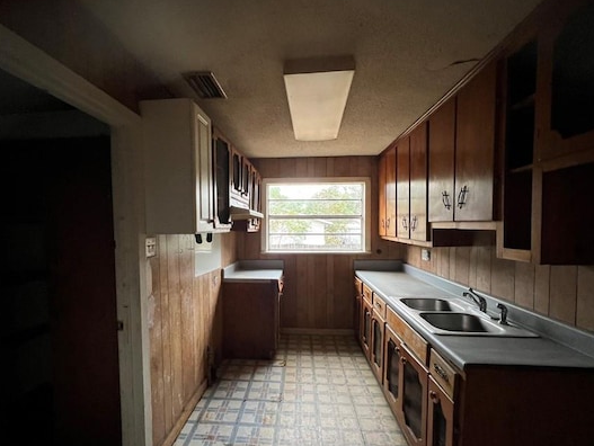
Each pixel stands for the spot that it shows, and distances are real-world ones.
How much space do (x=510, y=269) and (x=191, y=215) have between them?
193cm

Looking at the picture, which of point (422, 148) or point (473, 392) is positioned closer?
point (473, 392)

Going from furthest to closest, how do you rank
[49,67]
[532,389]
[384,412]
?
[384,412], [532,389], [49,67]

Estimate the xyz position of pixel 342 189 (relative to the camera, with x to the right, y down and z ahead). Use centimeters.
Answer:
(59, -43, 405)

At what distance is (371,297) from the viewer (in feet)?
9.43

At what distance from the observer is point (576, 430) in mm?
1174

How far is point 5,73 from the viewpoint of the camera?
57.1 inches

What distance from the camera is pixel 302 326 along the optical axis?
3865 mm

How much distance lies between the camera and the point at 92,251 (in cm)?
165

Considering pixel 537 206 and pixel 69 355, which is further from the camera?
pixel 69 355

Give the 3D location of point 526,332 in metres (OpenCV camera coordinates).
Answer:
(1.20, 0.59, 1.60)

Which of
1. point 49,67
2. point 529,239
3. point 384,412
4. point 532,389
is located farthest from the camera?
point 384,412

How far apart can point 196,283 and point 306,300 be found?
6.07 ft

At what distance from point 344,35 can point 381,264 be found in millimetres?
2940

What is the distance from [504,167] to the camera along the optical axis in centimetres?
142

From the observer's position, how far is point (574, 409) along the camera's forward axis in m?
1.18

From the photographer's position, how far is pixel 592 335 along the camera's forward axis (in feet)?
4.27

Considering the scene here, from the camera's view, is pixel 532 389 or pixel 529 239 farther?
pixel 529 239

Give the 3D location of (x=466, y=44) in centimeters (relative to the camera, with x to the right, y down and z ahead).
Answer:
(79, -84, 150)

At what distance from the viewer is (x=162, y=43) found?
140cm

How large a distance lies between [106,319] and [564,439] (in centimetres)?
224

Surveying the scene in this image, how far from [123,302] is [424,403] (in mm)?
1679

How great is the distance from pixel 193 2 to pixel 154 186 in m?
0.83
